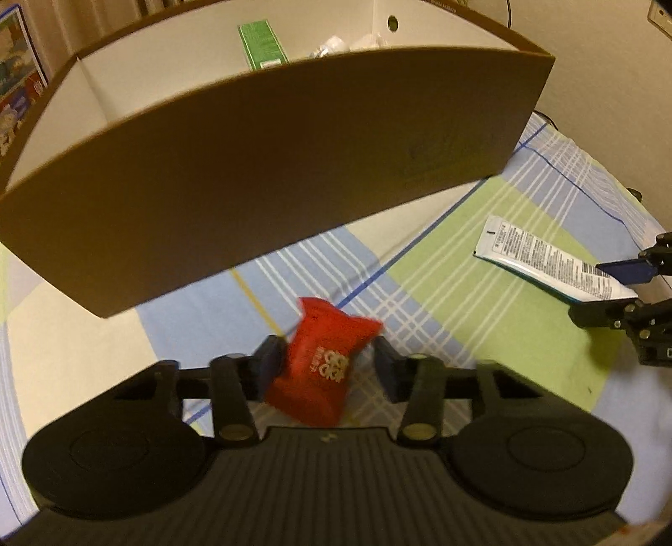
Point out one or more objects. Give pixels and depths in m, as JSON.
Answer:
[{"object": "green carton", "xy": [263, 44], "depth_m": 0.207}, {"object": "red packet", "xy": [324, 370], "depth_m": 0.143}]

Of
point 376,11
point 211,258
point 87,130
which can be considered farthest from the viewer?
point 376,11

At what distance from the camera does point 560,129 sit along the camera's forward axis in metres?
0.596

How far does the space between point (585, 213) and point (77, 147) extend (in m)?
0.357

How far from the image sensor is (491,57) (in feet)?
0.395

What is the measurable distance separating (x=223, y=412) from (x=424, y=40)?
13.23 inches

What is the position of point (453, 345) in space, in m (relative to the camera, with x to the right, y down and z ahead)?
(0.072, 0.045, 0.166)

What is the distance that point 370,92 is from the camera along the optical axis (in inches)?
4.72

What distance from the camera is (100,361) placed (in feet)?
0.512

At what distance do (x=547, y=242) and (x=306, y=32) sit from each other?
0.324 m

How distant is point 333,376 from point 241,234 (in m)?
0.090

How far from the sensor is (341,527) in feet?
0.119

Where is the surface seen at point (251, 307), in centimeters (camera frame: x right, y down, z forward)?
(-4.4, 2.4, 17.8)

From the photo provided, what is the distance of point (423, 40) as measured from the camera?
0.794ft

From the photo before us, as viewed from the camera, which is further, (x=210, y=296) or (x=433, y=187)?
(x=433, y=187)

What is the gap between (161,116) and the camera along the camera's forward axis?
3.55 inches

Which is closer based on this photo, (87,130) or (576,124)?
(87,130)

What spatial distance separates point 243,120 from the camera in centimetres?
10.9
